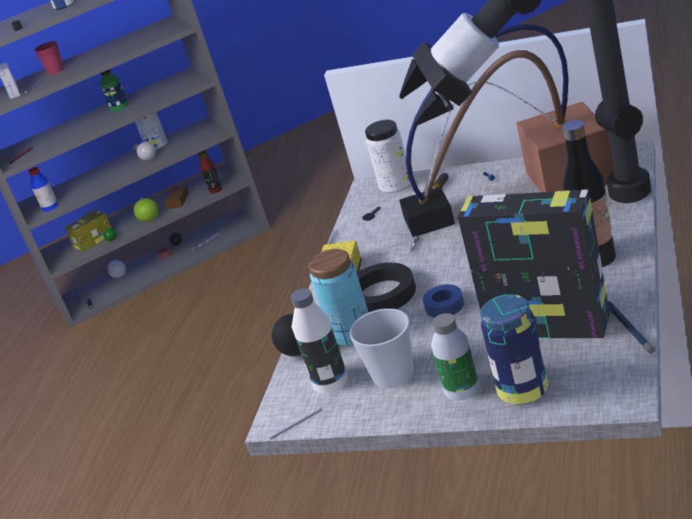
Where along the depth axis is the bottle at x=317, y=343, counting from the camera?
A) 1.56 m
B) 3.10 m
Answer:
A
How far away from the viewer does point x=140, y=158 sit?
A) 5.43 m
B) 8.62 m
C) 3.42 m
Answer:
C
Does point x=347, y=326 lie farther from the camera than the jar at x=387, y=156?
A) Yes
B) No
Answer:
B
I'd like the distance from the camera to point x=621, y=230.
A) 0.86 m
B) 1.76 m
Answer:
B
